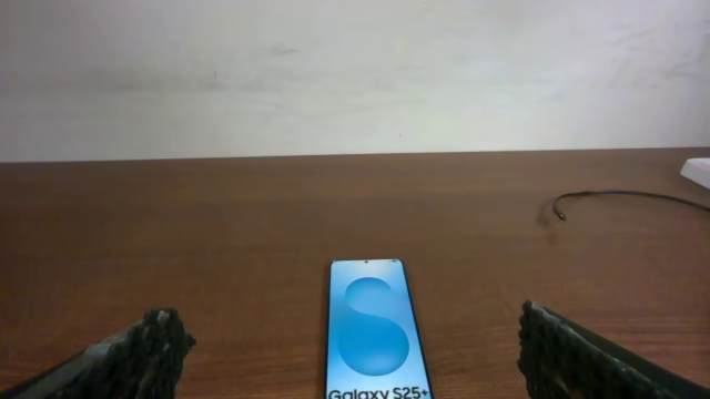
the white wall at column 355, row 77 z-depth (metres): 0.57
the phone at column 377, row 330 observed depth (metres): 0.30
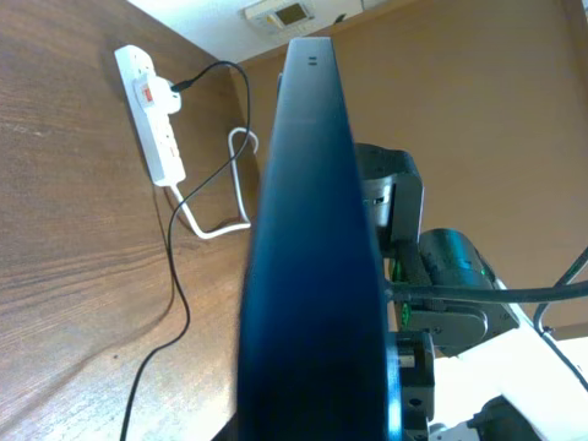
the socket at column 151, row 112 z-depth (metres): 0.58
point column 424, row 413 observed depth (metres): 0.21
